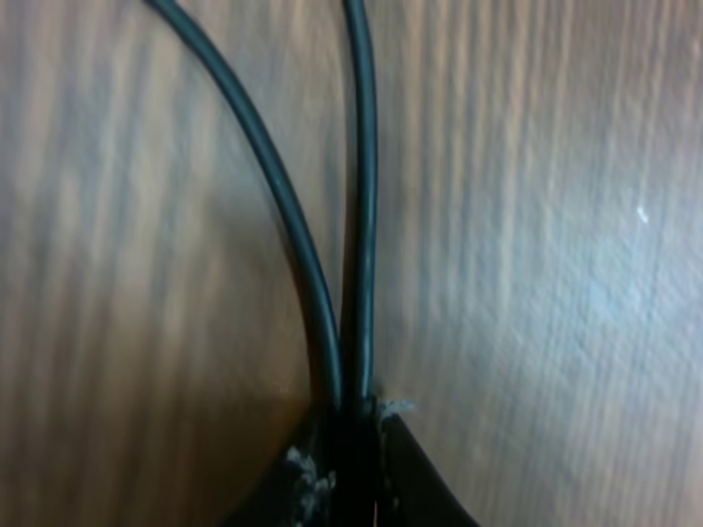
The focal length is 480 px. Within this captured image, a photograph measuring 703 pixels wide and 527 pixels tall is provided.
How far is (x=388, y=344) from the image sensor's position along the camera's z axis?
0.320 feet

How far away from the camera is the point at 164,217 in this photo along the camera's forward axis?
91 mm

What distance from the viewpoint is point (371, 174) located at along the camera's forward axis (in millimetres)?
93

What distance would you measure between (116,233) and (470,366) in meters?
0.075

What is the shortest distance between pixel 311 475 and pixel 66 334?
2.19 inches

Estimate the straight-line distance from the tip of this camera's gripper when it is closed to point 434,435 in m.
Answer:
0.018

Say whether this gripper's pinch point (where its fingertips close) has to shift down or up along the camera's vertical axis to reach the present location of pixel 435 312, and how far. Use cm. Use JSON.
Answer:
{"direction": "up", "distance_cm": 2.4}

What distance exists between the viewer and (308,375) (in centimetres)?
9.6

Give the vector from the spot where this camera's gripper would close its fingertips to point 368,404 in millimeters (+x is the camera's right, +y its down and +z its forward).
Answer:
(3, -6, 0)

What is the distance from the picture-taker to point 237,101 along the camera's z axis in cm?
8.9

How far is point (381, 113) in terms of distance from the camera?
0.093m

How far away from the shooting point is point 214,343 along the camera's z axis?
94 mm

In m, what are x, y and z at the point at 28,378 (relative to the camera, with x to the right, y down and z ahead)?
(-0.062, 0.022, 0.091)

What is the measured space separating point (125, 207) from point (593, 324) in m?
0.099

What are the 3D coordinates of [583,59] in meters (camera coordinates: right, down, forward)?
(0.048, -0.042, 0.097)

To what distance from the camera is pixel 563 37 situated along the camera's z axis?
9.6cm

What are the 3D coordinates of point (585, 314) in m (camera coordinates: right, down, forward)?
(0.050, 0.011, 0.102)

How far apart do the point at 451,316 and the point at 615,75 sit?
6.1 centimetres

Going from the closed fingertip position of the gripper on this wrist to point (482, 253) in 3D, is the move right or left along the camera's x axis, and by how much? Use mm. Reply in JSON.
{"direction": "right", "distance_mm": 27}

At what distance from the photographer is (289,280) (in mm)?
94

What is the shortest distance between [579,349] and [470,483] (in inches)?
1.48
